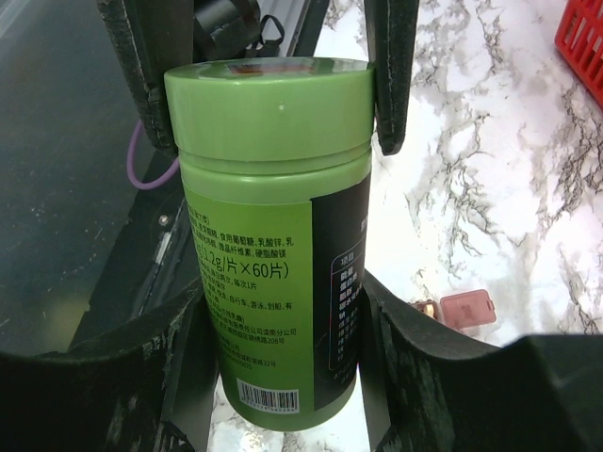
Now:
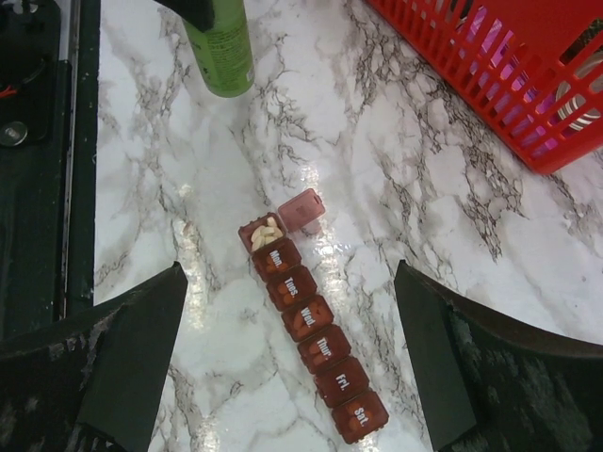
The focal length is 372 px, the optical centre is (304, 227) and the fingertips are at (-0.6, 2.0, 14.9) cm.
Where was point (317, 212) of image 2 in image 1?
[486, 319]
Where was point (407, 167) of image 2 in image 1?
[602, 297]
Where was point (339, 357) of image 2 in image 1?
out of view
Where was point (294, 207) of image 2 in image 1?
[459, 304]
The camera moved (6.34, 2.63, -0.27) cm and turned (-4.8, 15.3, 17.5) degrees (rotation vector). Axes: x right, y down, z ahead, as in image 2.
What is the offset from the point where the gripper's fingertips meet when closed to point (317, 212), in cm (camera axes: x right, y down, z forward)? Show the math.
Same point in image 1: (486, 319)
Lens distortion: small
Corrected for the turn = (486, 319) rotated by (4.8, -15.3, -17.5) degrees = (387, 241)
Shift in x = 387 − 317 = 70 px
Pixels from centre = 387 − 304 = 83 px
Depth = (focal length × move right − pixels from centre × move ahead) / shift = (372 × 6.34 − 83 × (-0.27)) / 70 = (2358.48 − (-22.41)) / 70 = 2380.89 / 70 = 34.0 cm
Right of the camera = (x − centre x) × depth / focal length = (317 − 304) × 34.0 / 372 = 1.2 cm
Down from the camera = (y − centre y) × depth / focal length = (212 − 227) × 34.0 / 372 = -1.4 cm
From the fingertips = (right, down, depth) − fingertips = (1.2, -1.4, 34.0) − (-0.6, 2.0, 14.9) = (1.8, -3.4, 19.1) cm
Between the fingers? no
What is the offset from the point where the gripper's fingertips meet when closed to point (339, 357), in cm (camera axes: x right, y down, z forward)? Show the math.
Same point in image 1: out of view, so can't triangulate
Depth by eye ≈ 29.9 cm
Right of the camera = (x − centre x) × depth / focal length = (339 − 304) × 29.9 / 372 = 2.8 cm
Down from the camera = (y − centre y) × depth / focal length = (357 − 227) × 29.9 / 372 = 10.4 cm
From the fingertips = (right, down, depth) − fingertips = (2.8, 10.4, 29.9) − (-0.6, 2.0, 14.9) = (3.4, 8.4, 15.0) cm
Between the fingers? no
